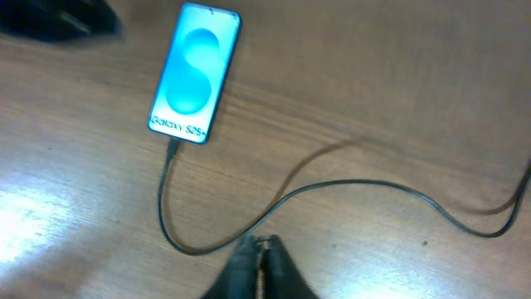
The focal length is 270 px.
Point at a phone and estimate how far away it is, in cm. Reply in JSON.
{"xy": [205, 36], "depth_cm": 31.7}
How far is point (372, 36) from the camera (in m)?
0.313
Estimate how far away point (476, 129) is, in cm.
29.6
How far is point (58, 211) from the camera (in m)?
0.327
